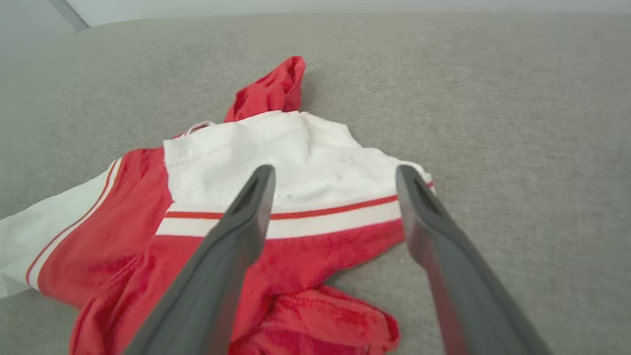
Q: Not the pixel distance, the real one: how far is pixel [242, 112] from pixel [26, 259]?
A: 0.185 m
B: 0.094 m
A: A
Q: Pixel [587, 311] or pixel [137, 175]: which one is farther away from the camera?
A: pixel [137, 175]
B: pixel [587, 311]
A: A
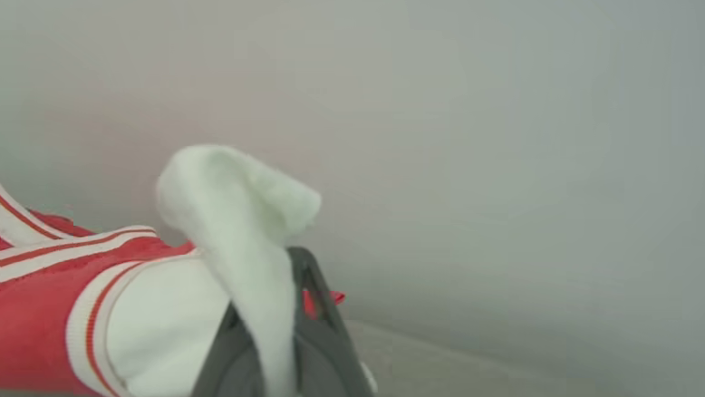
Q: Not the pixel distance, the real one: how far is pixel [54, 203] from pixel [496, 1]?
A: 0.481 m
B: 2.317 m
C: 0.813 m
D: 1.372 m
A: A
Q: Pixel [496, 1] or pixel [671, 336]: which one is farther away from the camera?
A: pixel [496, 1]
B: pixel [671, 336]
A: B
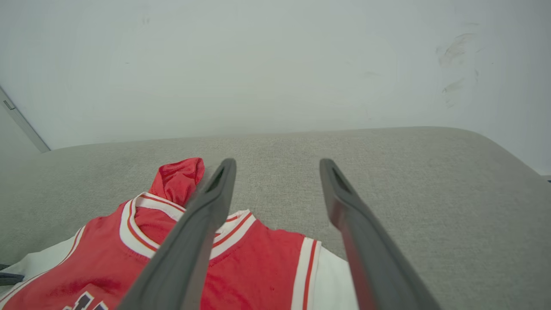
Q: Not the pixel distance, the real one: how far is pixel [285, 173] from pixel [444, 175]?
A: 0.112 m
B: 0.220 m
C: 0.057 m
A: B
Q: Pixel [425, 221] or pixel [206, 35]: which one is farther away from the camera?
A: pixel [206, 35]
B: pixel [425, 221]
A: A
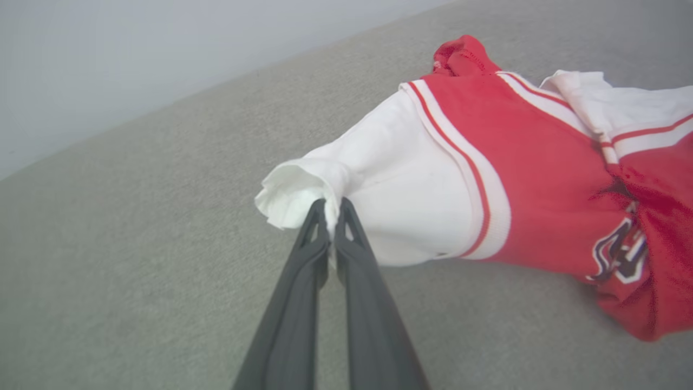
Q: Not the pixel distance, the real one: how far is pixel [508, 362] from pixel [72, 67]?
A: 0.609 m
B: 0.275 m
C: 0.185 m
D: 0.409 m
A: A
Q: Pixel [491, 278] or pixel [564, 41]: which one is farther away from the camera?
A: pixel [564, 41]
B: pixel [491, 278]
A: A
